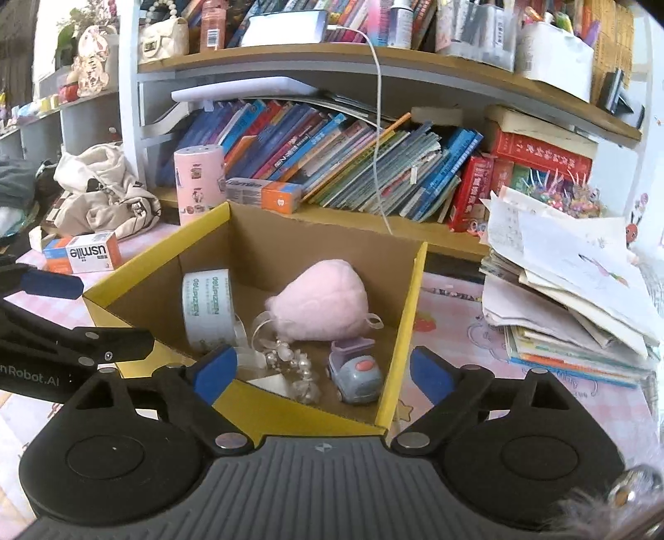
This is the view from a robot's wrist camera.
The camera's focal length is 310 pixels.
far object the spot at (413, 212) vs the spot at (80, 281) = the spot at (413, 212)
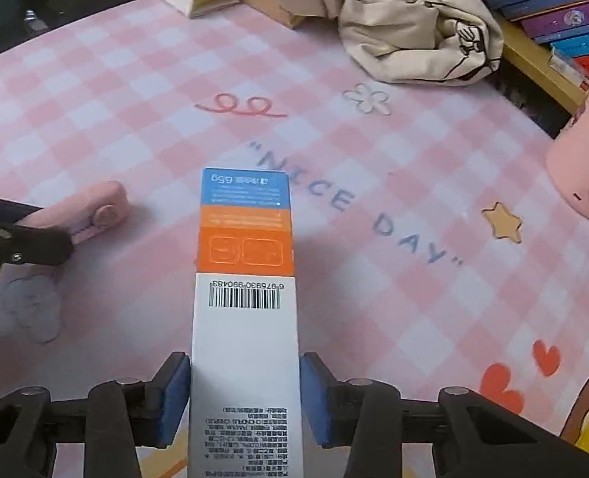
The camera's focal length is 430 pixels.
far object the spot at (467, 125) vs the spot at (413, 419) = the spot at (467, 125)
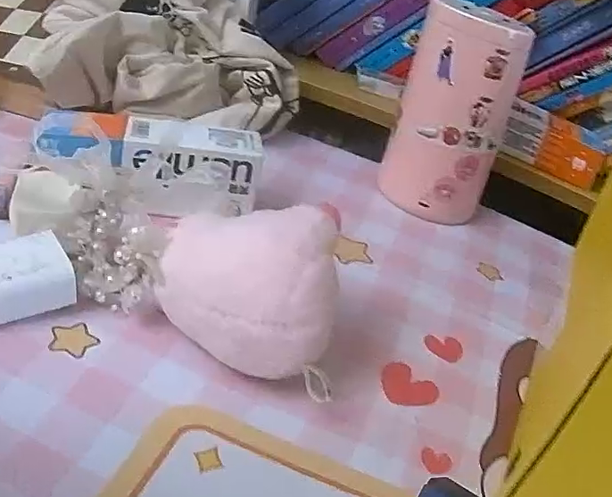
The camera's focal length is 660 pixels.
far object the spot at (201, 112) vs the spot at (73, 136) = the spot at (201, 112)
